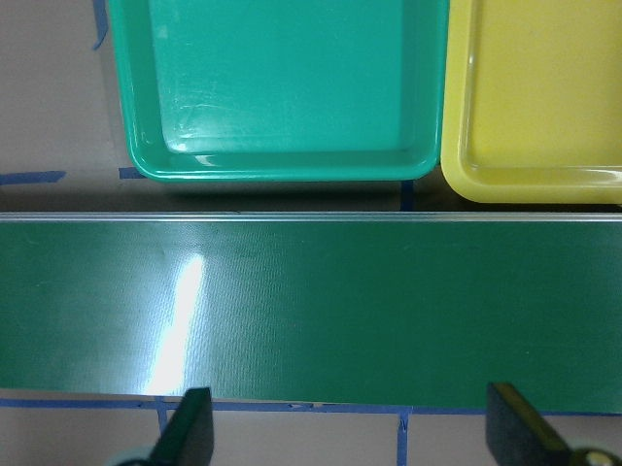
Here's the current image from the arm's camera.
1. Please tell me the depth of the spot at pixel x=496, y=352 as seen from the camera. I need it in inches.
It's about 13.2 inches away.
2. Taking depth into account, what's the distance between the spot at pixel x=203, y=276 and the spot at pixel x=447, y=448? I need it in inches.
About 11.8 inches.
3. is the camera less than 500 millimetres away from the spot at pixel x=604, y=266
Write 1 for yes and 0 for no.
1
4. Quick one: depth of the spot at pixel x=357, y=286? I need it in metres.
The camera is 0.332 metres from the spot at pixel x=357, y=286.
